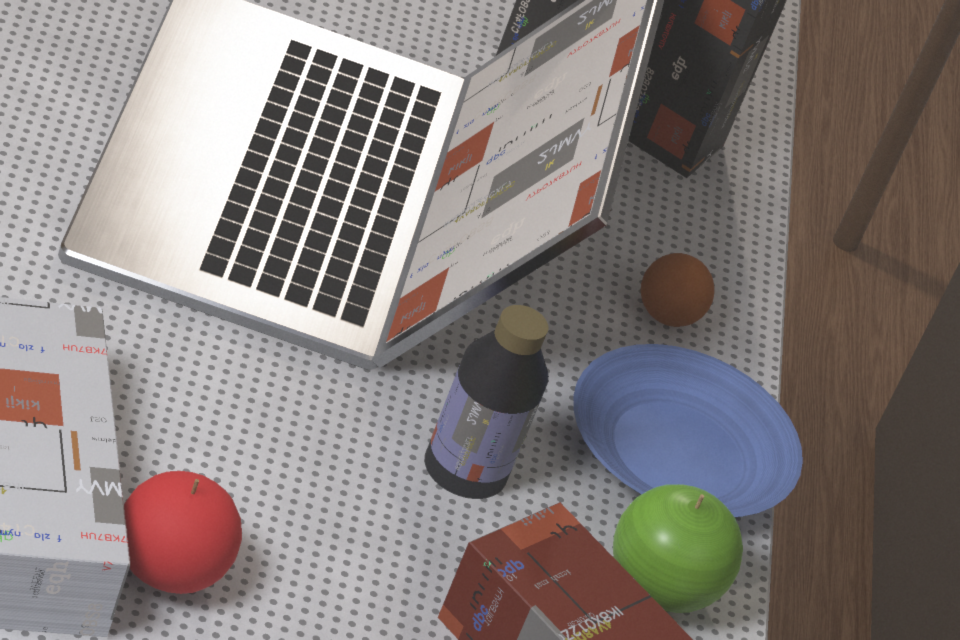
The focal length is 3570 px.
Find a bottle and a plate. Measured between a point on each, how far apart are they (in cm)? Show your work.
Bottle: at (490, 406), depth ≈ 215.5 cm
Plate: at (687, 426), depth ≈ 230.8 cm
Offset in the image plane ≈ 12.9 cm
Depth offset = 230.8 - 215.5 = 15.3 cm
Total distance = √(offset in the image plane² + depth offset²) = √(12.9² + 15.3²) = 20.0 cm
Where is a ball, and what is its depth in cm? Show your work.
Pixel: (677, 289)
Opposite edges: (641, 290), (714, 290)
Span in pixels = 714 - 641 = 73 px
True span ≈ 4.8 cm
Distance from the camera = focal length · true span / span in pixels = 3570 · 4.8 / 73 = 234.7 cm
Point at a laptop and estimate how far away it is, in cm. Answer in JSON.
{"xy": [356, 171], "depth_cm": 238.9}
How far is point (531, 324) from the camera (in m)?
2.15
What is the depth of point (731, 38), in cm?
243.1
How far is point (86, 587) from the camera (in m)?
2.00
